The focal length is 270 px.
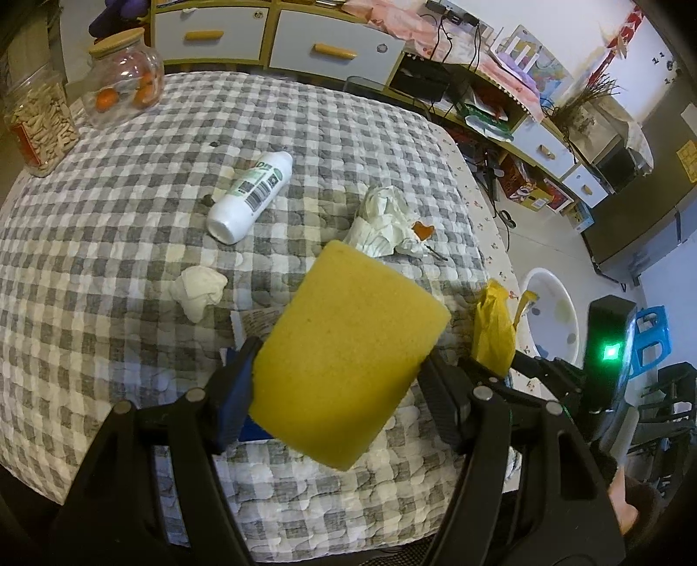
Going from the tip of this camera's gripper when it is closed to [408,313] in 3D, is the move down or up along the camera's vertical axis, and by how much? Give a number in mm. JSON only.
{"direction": "up", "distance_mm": 20}

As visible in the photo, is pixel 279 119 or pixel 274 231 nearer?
pixel 274 231

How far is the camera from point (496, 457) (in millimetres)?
45

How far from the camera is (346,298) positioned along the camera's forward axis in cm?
10.1

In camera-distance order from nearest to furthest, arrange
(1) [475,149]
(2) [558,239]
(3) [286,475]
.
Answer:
(3) [286,475], (1) [475,149], (2) [558,239]

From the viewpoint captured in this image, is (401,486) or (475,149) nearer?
(401,486)

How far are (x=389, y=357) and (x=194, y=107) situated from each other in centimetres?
37.6

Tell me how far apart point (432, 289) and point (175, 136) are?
338mm

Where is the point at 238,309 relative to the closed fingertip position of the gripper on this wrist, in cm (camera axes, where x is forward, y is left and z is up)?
(6.5, 7.5, 0.8)

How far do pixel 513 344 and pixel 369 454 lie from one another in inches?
6.25

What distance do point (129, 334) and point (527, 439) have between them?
23.8cm

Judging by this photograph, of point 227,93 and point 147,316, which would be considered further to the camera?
point 227,93

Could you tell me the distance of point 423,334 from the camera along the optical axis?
0.097 m

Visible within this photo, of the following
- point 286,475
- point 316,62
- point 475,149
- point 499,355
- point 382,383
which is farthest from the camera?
point 475,149

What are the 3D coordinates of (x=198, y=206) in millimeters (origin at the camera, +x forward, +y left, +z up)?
(217, 127, 62)

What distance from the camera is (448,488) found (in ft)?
0.544

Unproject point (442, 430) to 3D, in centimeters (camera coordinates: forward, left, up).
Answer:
(7.2, -3.4, -5.1)

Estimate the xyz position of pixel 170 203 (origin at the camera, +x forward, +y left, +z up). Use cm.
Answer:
(20.9, 15.5, 6.5)

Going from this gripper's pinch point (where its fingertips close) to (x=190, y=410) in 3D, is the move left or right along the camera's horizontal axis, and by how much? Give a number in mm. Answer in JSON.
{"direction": "left", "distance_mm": 43}

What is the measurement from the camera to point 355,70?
620 millimetres

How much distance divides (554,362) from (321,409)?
0.239m

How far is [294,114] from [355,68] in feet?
1.618

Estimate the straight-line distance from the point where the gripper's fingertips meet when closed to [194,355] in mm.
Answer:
111

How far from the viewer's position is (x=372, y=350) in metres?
0.096

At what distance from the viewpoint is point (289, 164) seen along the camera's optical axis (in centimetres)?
24.1

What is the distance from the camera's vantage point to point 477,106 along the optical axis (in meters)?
0.733

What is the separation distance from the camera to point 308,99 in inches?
13.56
